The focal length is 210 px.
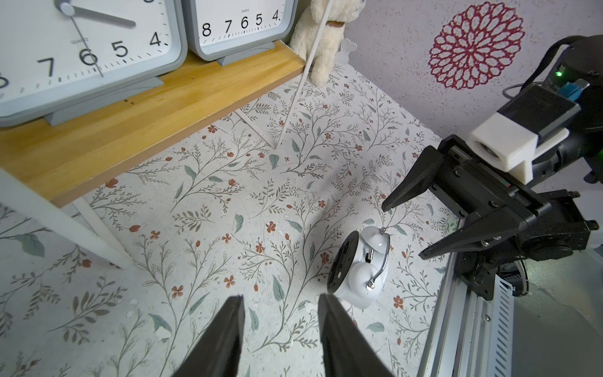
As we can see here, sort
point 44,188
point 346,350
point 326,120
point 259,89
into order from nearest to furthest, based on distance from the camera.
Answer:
1. point 346,350
2. point 44,188
3. point 259,89
4. point 326,120

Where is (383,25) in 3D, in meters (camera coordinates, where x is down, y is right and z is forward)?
(-0.429, 0.276, 0.597)

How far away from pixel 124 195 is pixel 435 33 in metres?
0.754

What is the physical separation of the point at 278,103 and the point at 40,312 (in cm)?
44.4

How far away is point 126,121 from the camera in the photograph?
0.158 meters

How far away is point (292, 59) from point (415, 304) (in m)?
0.388

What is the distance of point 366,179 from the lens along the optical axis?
429mm

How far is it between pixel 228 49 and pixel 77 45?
11.0 cm

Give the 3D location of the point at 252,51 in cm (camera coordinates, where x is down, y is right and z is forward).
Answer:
(-14.0, -3.8, 23.2)

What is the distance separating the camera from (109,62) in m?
0.154

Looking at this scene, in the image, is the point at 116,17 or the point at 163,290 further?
the point at 163,290

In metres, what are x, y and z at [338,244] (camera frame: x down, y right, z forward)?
(0.089, 0.083, 0.343)

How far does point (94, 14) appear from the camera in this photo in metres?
0.135

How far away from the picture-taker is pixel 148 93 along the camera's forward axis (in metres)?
0.174

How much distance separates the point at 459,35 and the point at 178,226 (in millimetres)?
731

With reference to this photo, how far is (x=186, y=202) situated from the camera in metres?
0.305

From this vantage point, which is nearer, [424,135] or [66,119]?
[66,119]

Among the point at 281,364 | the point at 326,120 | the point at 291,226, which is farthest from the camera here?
the point at 326,120

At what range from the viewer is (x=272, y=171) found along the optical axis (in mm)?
373

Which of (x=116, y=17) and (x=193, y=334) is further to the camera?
(x=193, y=334)

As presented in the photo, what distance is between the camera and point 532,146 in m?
0.148

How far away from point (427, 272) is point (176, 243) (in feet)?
1.346

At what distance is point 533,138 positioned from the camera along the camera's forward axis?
0.473 ft
